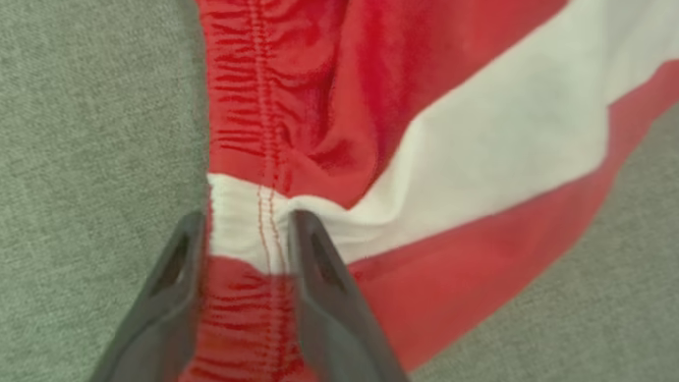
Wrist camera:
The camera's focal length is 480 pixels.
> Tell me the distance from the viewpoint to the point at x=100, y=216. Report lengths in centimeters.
I'd say 11.5 centimeters.
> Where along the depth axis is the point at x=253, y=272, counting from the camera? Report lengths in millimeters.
Approximately 114 millimeters.
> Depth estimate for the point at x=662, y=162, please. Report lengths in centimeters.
It's about 17.1 centimeters away.
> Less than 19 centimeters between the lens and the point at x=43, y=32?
yes
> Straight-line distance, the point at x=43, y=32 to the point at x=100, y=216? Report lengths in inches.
~2.1 inches
